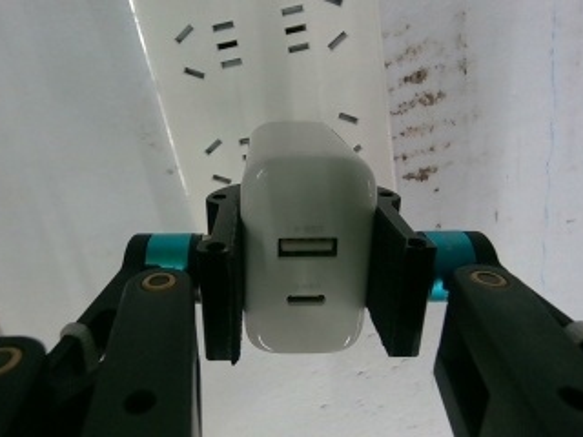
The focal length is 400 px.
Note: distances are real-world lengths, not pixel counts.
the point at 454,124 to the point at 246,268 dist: 0.139 metres
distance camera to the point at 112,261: 0.201 metres
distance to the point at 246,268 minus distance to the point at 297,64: -0.052 metres
